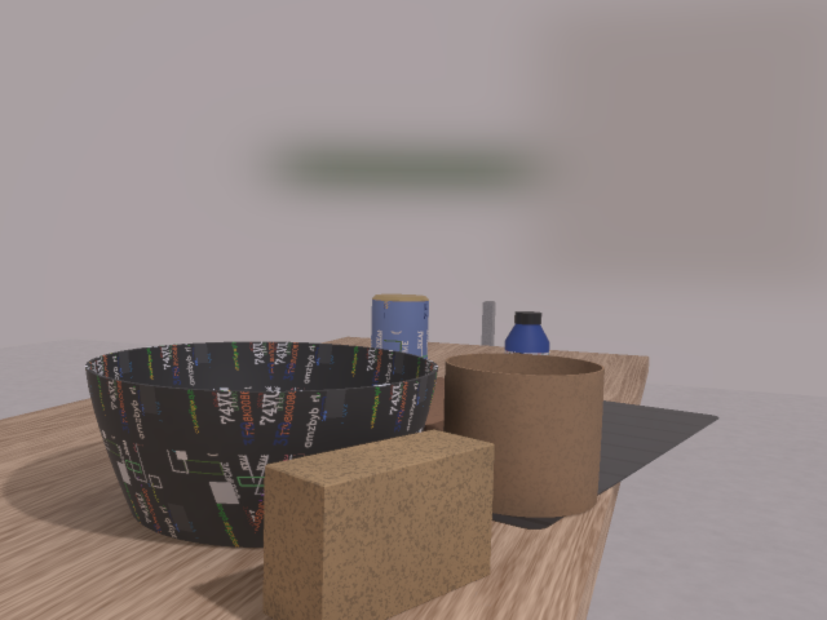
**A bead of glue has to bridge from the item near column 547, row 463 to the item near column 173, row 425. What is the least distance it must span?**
~1.1 cm

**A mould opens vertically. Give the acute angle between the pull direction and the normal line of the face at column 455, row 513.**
~90°

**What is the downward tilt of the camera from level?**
~4°

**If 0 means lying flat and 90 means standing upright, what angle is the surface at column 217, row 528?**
~69°

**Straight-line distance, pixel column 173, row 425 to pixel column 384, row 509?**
~13.4 cm

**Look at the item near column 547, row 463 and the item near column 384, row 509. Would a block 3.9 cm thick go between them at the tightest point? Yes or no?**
Yes

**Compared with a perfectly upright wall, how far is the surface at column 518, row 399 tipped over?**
~0°

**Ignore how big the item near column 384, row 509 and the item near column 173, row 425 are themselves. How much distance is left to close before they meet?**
~2.4 cm

